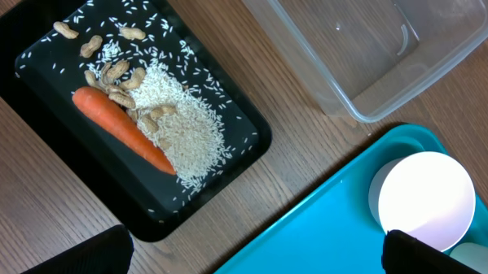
> Suppose this photo were printed on window glass so it reads correctly from indoors. Seen from outdoors, is the cup to the left or right of the carrot?
left
> The cup should sit in the middle of the final image. Trimming is not allowed, only adding canvas: which side, left or right?
right
> If this photo were flipped horizontally, would the carrot appear on the right or left side of the gripper?
right
